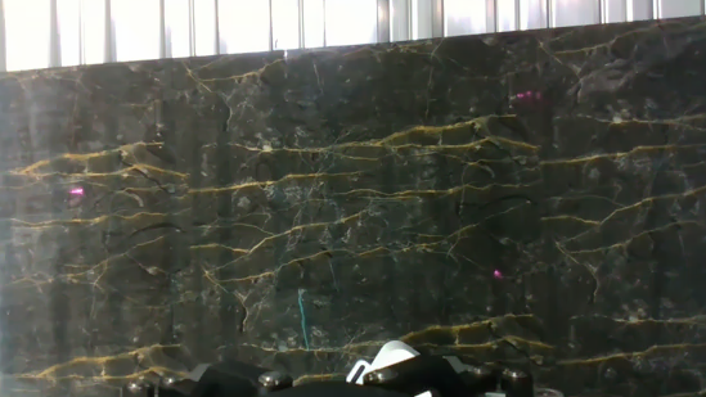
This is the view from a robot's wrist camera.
Q1. What distance separates the surface at (x=634, y=282) from the surface at (x=58, y=4)? Answer in centimeters. Answer in a sentence.
A1. A straight line from the surface at (x=634, y=282) to the surface at (x=58, y=4) would be 47.4 cm long.

Q2. Along the viewing direction, how far away is the surface at (x=634, y=282)? Answer in centimeters. Answer in a sentence.
A2. Looking through the camera, the surface at (x=634, y=282) is about 43.5 cm away.

Q3. How far is the surface at (x=314, y=346) from the surface at (x=476, y=215)? Answer in centimeters. Answer in a sentence.
A3. The straight-line distance between the surface at (x=314, y=346) and the surface at (x=476, y=215) is 15.3 cm.

Q4. What's the range from the camera to the surface at (x=58, y=4)? Answer in centimeters. Answer in a sentence.
A4. From where the picture was taken, the surface at (x=58, y=4) is about 43.0 cm away.

Q5. If I'm looking through this camera, how far away is the surface at (x=314, y=346)? Answer in centimeters. Answer in a sentence.
A5. The depth of the surface at (x=314, y=346) is 42.5 cm.

Q6. How much distance separates the camera from the surface at (x=431, y=222)? Answer in centimeters. Answer in a sentence.
A6. The surface at (x=431, y=222) has a depth from the camera of 43.0 cm.

Q7. quick q: the surface at (x=476, y=215) under 100 cm from the cam? Write 1 for yes and 0 for no.
A7. 1

Q8. What depth would a depth sensor at the camera report for the surface at (x=360, y=64)? Answer in centimeters. Answer in a sentence.
A8. The depth of the surface at (x=360, y=64) is 43.0 cm.

